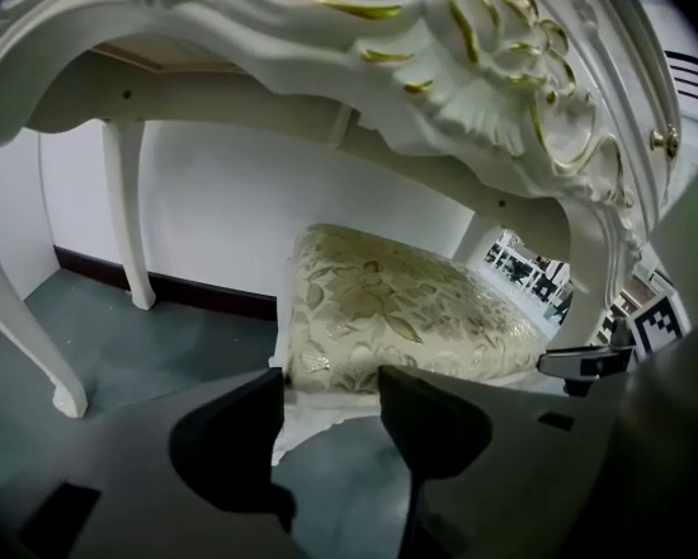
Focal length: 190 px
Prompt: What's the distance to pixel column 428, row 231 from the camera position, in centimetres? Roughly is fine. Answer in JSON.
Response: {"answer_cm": 54}

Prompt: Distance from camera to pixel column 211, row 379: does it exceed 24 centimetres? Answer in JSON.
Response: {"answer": true}

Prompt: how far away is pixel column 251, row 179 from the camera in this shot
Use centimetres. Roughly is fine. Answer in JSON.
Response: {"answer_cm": 37}

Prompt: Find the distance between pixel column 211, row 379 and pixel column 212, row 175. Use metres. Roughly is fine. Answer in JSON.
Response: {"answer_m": 0.49}

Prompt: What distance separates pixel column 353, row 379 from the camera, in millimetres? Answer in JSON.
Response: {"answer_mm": 91}

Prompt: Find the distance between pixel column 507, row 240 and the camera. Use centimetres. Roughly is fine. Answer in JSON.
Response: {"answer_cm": 423}

